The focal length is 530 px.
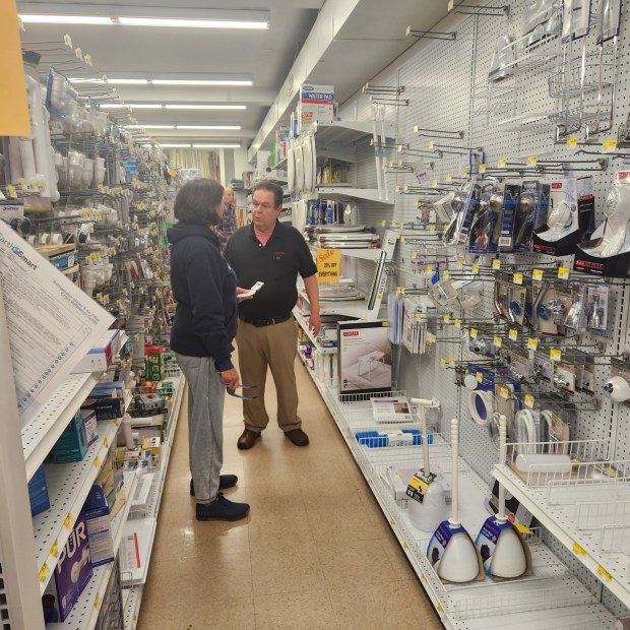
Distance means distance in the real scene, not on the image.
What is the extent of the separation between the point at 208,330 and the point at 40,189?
968mm

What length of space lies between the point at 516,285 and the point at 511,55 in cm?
98

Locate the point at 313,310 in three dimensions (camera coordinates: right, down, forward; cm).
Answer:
(-1, -3, 392)

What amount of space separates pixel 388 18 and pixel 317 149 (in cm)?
207

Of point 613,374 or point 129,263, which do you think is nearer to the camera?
point 613,374

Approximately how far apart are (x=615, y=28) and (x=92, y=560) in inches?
92.6

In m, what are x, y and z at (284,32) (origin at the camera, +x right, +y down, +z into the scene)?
(-0.34, -3.12, 5.86)

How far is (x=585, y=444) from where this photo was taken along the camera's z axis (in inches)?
78.0

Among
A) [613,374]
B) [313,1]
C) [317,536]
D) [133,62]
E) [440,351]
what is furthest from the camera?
[133,62]

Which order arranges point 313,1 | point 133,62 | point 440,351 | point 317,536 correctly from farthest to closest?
1. point 133,62
2. point 313,1
3. point 440,351
4. point 317,536

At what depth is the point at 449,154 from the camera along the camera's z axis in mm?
3148

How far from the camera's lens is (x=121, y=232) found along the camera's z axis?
356 centimetres

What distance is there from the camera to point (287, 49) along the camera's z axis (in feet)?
21.4

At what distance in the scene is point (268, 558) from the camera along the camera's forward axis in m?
2.65

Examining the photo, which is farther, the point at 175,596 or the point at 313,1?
the point at 313,1

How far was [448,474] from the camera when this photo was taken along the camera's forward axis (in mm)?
2996

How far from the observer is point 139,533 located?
2.63 meters

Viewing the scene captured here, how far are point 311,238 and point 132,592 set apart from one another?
336cm

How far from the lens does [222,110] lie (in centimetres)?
984

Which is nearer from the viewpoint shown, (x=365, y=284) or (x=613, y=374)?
(x=613, y=374)

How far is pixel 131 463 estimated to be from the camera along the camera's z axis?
3.09m

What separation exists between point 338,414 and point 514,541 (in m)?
1.98

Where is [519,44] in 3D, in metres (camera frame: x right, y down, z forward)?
(0.86, -1.13, 2.22)
